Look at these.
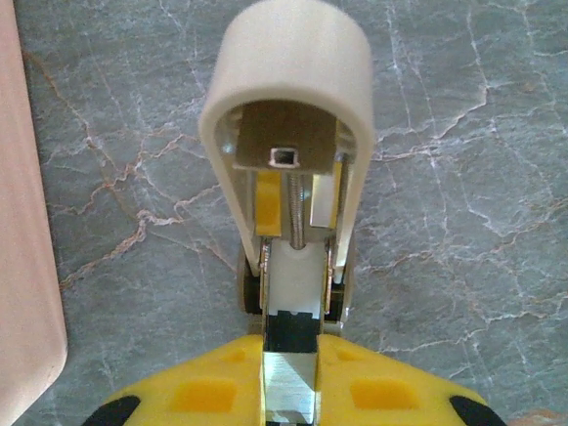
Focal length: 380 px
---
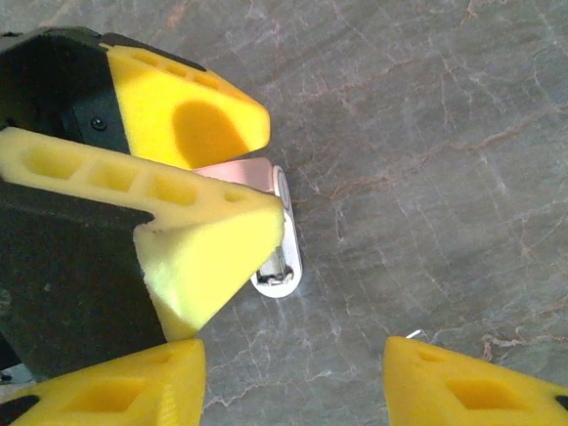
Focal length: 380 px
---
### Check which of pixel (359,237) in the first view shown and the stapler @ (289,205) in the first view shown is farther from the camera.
Pixel (359,237) in the first view shown.

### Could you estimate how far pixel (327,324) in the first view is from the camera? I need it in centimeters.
Approximately 9.5 cm.

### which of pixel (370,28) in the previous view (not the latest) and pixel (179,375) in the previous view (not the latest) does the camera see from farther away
Pixel (370,28) in the previous view (not the latest).

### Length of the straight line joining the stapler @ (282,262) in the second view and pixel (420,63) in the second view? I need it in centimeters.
Approximately 12.6 cm.

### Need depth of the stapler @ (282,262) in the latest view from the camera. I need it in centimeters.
Approximately 20.5 cm.

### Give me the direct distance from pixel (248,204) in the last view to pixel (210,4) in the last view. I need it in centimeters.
Approximately 22.3 cm.

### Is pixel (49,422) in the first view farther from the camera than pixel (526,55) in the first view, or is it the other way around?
Pixel (49,422) in the first view.

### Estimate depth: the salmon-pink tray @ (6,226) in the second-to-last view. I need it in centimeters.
Approximately 9.9 cm.

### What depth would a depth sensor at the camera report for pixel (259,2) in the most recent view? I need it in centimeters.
Approximately 24.1 cm.

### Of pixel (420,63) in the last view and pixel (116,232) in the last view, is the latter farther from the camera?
No.

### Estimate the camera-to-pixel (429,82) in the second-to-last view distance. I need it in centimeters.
Approximately 10.5 cm.

